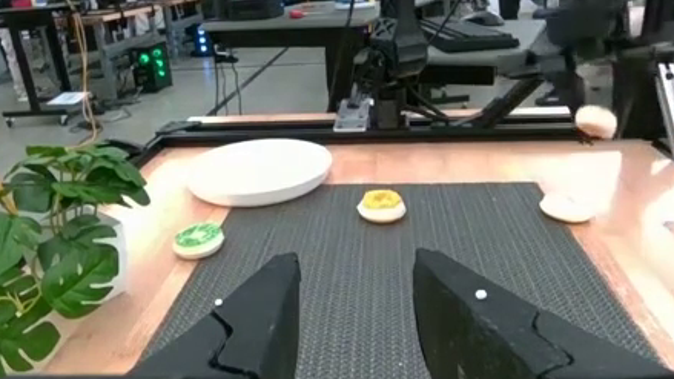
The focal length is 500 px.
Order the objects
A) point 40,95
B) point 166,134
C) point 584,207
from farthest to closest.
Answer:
point 40,95 > point 166,134 > point 584,207

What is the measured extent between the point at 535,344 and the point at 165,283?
1.392 feet

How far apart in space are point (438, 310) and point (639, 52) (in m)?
0.478

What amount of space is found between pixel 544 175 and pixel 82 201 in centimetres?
51.7

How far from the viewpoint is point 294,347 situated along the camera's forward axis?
0.306 ft

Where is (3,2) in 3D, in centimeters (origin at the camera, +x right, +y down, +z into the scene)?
(-272.0, -153.0, 382.4)

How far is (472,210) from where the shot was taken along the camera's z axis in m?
0.550

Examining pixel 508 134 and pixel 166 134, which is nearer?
pixel 508 134

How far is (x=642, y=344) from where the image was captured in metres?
0.356

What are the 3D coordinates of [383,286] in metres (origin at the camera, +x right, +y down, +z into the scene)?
(0.039, 0.082, 0.430)

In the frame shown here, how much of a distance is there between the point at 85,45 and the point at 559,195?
4.651 meters

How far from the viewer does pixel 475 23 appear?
1234 mm

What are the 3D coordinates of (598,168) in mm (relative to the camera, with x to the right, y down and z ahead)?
(327, -27, 644)

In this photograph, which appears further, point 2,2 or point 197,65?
point 197,65

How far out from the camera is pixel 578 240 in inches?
19.11

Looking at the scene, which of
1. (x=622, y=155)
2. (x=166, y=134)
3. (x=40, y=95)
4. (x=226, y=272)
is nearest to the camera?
(x=226, y=272)

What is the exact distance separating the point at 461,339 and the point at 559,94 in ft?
1.585

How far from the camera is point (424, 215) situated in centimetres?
54.3

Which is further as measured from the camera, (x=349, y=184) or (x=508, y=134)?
(x=508, y=134)

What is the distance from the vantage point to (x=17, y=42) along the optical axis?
3845mm

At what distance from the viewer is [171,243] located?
512mm

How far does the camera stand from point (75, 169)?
389 millimetres

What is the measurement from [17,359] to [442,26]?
1084 millimetres
